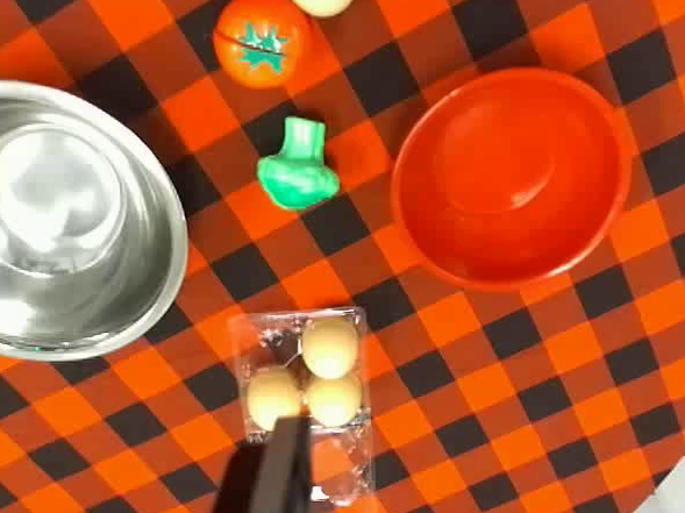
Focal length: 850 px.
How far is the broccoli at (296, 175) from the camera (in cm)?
56.3
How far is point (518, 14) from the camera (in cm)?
56.0
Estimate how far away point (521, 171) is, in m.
0.612
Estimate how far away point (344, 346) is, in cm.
62.9
